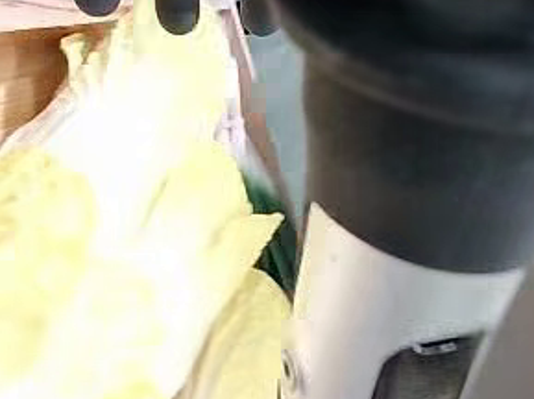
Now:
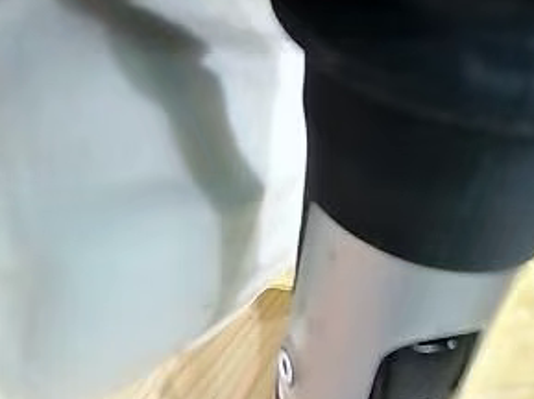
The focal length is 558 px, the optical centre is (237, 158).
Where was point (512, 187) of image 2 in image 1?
on the gripper
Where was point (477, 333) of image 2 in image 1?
on the gripper
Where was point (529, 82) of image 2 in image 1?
on the gripper
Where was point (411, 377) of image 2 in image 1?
on the gripper
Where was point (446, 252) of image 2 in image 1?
on the gripper
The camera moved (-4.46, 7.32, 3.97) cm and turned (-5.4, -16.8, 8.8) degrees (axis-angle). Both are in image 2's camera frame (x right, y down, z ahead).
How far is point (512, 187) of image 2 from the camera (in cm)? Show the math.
Same point in image 1: it moves with the camera, so can't triangulate
Estimated depth ≈ 6.3 cm
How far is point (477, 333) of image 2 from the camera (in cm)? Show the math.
Same point in image 1: it moves with the camera, so can't triangulate
Estimated depth ≈ 8.1 cm
